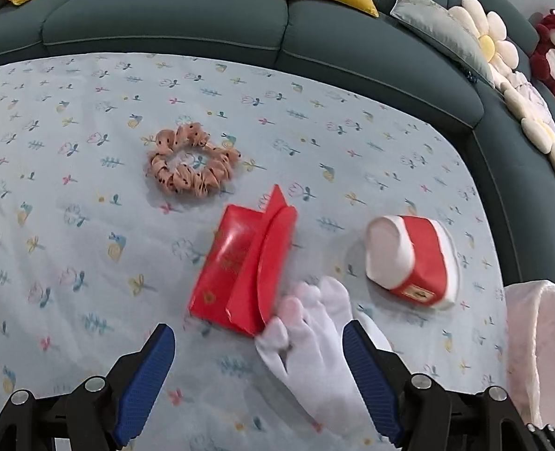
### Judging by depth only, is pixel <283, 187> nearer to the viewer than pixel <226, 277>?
no

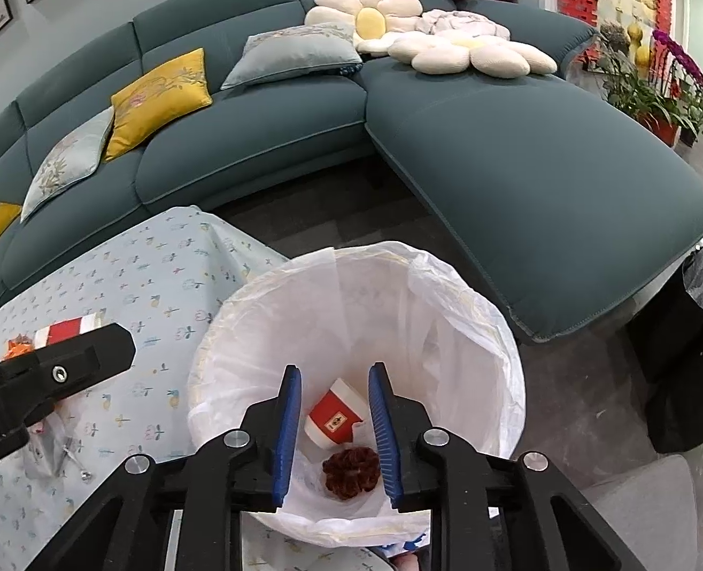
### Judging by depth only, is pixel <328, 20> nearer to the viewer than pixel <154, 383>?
no

